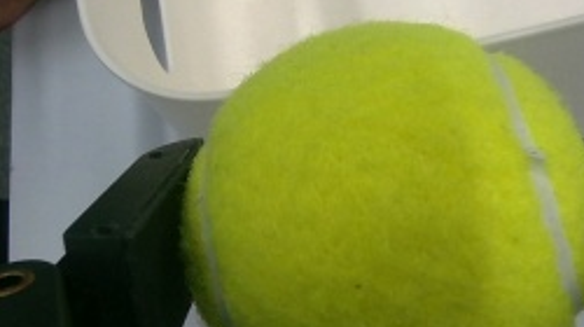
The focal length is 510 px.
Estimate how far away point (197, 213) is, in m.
0.083
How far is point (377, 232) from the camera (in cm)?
7.2
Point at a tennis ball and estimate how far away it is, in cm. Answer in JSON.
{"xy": [393, 218], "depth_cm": 7.2}
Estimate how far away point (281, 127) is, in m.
0.080
